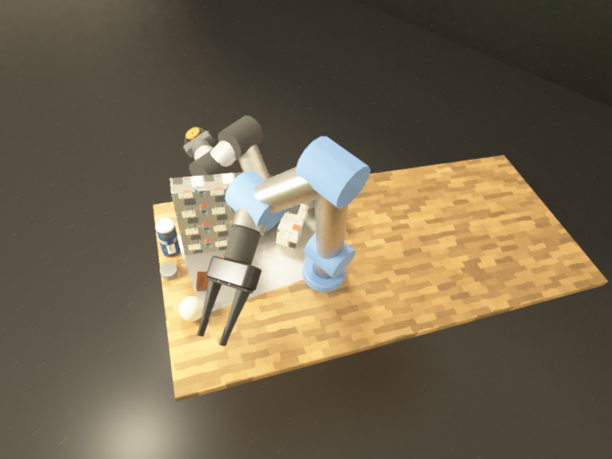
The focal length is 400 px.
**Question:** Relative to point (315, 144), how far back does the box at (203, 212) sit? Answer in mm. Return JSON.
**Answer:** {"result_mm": 313}

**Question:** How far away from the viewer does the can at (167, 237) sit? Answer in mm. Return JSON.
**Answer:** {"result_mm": 1121}

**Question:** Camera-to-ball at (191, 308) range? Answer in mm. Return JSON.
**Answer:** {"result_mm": 1051}

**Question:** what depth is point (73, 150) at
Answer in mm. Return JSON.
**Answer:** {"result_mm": 2464}

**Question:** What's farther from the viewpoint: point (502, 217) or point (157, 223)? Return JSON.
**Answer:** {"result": "point (502, 217)"}

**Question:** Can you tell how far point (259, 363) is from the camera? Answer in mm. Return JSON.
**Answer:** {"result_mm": 1050}

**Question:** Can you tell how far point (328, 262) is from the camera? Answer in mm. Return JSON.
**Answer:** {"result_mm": 1090}

